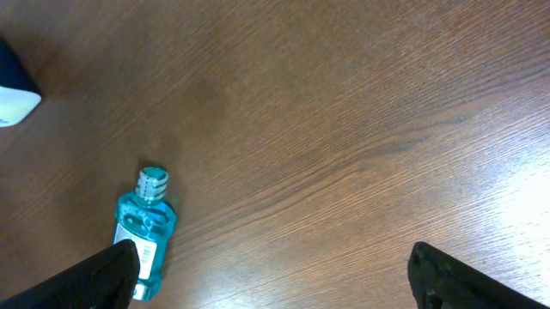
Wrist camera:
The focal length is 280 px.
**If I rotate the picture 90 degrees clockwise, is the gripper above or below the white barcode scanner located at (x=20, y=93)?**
below

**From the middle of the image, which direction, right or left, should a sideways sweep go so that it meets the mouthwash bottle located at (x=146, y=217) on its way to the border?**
left

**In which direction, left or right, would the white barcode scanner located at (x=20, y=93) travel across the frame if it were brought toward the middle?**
right

